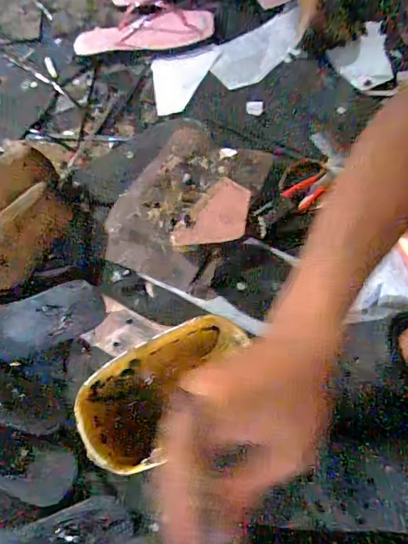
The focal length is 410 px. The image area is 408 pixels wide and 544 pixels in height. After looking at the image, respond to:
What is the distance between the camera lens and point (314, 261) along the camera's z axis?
1.897 feet

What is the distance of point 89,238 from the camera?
56.8 cm

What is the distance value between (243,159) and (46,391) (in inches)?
17.04

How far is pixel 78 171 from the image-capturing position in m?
0.67

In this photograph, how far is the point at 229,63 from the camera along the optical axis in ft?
2.50

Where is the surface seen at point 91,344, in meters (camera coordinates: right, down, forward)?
(-0.148, 0.096, 0.522)

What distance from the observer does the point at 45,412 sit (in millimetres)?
472

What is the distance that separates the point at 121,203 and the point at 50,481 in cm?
38.2

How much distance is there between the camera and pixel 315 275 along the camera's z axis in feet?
1.88

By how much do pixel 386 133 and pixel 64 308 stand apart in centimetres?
52.9

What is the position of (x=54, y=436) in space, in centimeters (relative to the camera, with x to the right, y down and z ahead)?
(-17.7, 19.5, 45.9)

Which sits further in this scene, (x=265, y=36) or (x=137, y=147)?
(x=265, y=36)

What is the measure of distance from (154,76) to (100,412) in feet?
1.87

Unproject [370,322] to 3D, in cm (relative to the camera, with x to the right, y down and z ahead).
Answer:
(21.6, 7.0, 54.7)

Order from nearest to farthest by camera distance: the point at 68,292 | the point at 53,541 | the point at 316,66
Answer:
the point at 53,541 < the point at 68,292 < the point at 316,66

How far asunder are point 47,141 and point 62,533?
0.57m

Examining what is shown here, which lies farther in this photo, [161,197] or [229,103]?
[229,103]

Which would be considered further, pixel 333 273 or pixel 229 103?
pixel 229 103

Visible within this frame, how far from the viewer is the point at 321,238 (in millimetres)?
592

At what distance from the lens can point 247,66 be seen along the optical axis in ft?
2.51

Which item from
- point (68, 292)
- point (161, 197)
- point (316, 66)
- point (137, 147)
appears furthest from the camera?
point (316, 66)

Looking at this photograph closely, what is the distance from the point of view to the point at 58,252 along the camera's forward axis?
0.55 m

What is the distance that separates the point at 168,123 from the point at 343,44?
13.74 inches
